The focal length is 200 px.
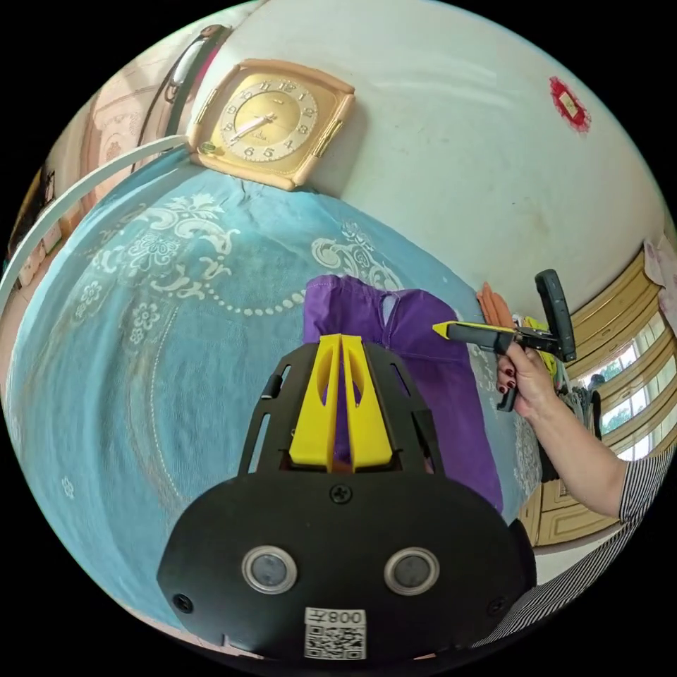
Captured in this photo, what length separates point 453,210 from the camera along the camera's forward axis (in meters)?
0.594

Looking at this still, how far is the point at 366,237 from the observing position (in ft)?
1.760

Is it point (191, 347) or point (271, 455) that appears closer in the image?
point (271, 455)

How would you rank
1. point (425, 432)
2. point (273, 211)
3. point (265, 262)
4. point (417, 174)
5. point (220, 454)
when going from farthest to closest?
point (417, 174) → point (273, 211) → point (265, 262) → point (220, 454) → point (425, 432)

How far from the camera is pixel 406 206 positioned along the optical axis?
61.1 cm

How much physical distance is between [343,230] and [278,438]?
0.550 metres

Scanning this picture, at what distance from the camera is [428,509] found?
41mm

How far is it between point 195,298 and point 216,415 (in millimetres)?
160

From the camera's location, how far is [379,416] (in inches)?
2.97

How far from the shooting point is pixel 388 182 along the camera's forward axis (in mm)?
539

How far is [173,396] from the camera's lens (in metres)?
0.164

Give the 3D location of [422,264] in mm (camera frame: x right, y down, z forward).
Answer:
(302, -297, 663)

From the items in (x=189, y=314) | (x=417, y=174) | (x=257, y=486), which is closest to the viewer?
(x=257, y=486)

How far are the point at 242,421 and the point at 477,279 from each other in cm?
117.1

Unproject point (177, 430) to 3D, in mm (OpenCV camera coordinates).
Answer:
(-172, 90, 152)

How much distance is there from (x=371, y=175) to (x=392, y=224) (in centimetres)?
20.9

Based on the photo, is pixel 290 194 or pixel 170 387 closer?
pixel 170 387

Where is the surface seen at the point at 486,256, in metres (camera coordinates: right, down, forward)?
(0.709, -0.430, 0.755)

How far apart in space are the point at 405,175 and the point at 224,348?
750 millimetres

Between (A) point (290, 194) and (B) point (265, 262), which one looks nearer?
(B) point (265, 262)

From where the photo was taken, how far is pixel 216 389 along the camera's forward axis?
0.195 meters

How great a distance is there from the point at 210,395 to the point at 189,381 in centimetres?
3.0

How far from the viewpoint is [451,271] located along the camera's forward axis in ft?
2.695
